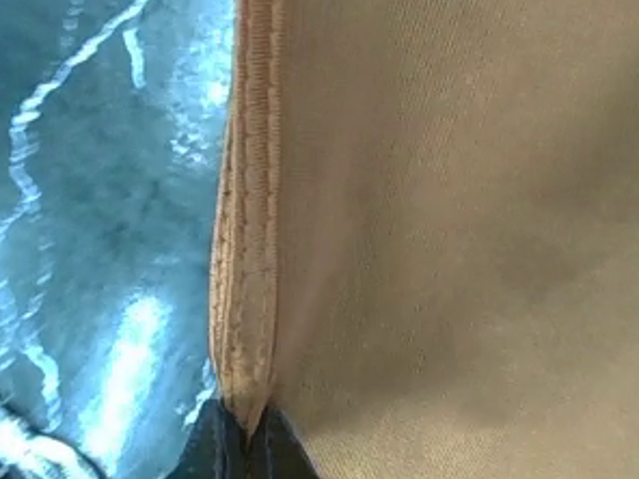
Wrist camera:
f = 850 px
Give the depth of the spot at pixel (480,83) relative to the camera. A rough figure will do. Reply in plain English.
It's roughly 130 mm from the lens.
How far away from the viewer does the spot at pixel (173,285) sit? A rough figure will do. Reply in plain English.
It's 173 mm away.
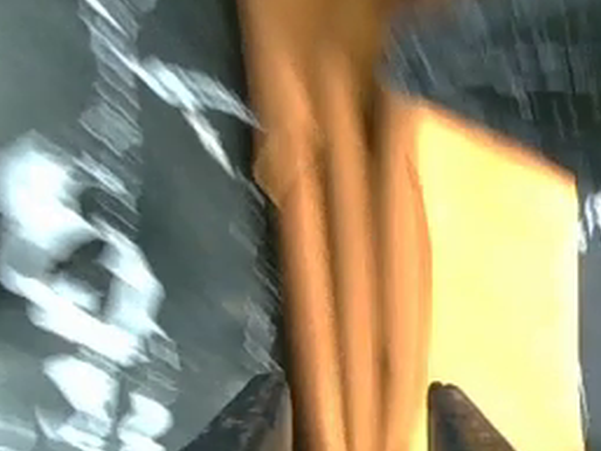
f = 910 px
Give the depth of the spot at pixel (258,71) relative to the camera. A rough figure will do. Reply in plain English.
It's roughly 188 mm from the lens.
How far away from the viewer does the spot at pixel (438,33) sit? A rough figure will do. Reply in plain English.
It's 149 mm away.
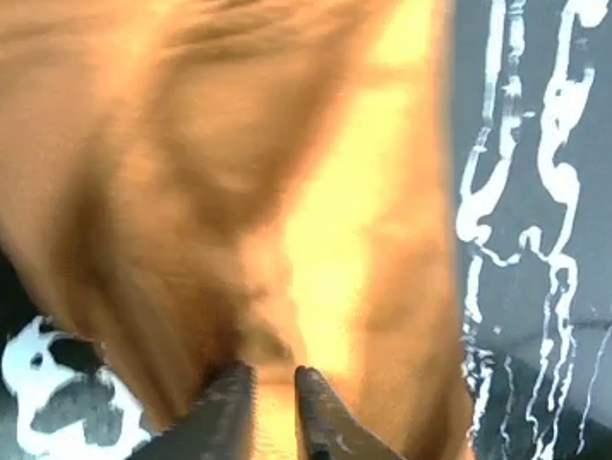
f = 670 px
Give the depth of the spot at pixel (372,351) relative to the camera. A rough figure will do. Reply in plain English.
It's roughly 168 mm from the lens.
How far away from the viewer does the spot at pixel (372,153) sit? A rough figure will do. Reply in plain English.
It's 146 mm away.
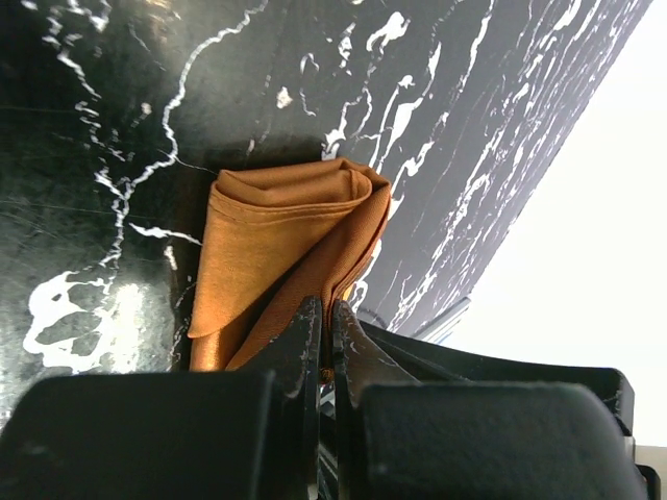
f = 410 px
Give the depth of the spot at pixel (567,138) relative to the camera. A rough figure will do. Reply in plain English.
It's roughly 539 mm from the lens.
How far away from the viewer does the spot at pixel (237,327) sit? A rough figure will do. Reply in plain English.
It's 166 mm away.
